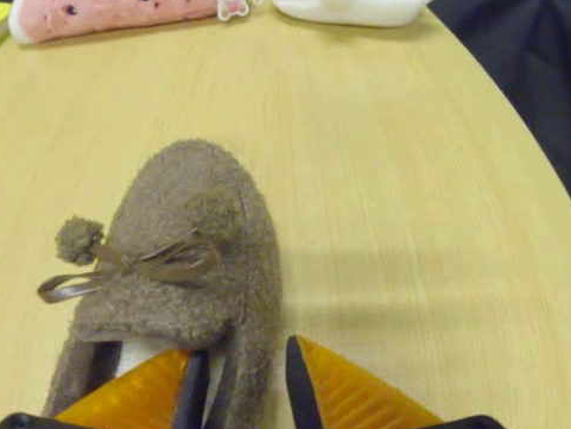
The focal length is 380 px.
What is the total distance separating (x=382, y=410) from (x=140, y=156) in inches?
9.18

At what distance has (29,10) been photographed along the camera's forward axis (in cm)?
31.4

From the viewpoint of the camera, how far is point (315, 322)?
0.178 metres

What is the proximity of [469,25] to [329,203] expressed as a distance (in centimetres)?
70.1

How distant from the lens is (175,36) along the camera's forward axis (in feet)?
1.235

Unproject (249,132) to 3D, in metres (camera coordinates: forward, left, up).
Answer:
(0.270, 0.026, 0.067)

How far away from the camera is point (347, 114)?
0.940 feet

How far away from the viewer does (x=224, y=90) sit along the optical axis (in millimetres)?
307

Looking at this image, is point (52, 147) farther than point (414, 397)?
Yes

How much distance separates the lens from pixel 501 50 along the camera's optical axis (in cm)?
66.9

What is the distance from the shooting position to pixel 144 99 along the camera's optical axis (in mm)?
300

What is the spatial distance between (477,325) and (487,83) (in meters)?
0.287

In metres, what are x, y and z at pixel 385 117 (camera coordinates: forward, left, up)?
(0.286, -0.080, 0.086)

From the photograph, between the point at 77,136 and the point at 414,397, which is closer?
the point at 414,397

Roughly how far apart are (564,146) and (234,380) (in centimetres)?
80.7

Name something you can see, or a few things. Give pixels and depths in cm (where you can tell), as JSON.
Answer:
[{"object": "grey-brown fuzzy shoe", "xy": [189, 218]}, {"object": "wooden table", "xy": [419, 169], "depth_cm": 24.8}]

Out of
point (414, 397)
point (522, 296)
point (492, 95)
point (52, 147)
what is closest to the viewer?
point (414, 397)

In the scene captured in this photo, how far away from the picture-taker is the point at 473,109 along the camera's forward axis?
29.6 cm
